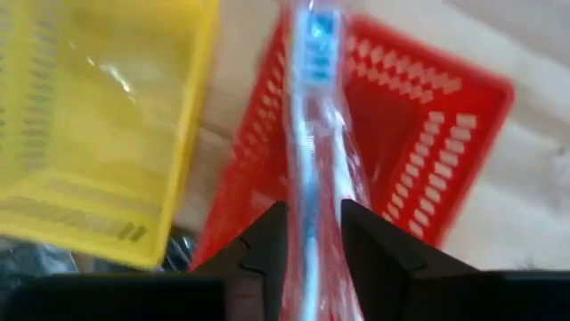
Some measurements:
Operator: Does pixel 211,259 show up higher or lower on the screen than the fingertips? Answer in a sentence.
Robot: Pixel 211,259 is lower in the picture.
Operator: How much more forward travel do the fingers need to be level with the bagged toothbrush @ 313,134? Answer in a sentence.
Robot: The forward distance from the fingertips along the gripper's axis to the bagged toothbrush @ 313,134 is 0.025 m.
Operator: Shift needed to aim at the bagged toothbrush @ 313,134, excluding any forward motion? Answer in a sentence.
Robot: The horizontal and vertical correction to target the bagged toothbrush @ 313,134 is 0.001 m to the left and 0.023 m up.
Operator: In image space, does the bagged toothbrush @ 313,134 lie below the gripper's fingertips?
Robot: No.
